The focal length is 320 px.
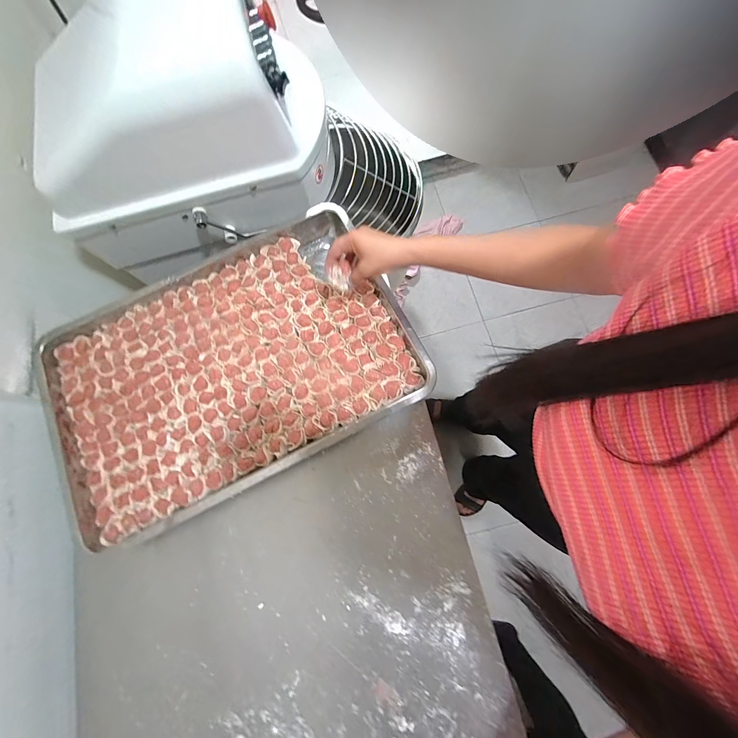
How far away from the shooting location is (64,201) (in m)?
0.520

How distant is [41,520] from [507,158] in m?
1.999

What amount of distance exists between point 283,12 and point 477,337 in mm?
2194

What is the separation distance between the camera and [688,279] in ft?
0.544

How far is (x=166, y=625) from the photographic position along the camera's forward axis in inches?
18.39

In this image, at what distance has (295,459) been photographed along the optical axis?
1.561 feet

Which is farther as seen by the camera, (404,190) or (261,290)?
(404,190)

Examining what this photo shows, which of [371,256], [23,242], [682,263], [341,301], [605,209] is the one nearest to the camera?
[682,263]

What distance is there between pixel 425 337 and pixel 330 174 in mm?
800

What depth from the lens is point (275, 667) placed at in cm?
44.9

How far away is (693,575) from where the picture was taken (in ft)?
0.558

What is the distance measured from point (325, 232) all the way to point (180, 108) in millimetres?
268

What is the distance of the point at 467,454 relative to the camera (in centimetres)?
121.5

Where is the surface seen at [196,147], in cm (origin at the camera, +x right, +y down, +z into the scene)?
(-28.2, -36.1, 51.9)

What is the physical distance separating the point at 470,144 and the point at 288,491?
1679 mm

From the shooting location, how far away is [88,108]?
0.487 m

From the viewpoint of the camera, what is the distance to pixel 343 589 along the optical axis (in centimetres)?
46.7

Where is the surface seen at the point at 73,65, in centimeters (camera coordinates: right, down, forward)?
(-45.1, -46.3, 48.5)

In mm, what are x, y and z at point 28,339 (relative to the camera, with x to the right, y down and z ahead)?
(-593, -51, 554)

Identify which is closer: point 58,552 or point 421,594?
point 421,594

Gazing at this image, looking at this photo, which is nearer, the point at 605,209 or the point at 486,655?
the point at 486,655

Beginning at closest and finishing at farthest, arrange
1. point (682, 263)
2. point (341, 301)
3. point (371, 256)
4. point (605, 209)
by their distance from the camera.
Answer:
1. point (682, 263)
2. point (371, 256)
3. point (341, 301)
4. point (605, 209)

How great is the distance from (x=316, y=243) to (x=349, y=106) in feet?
4.958
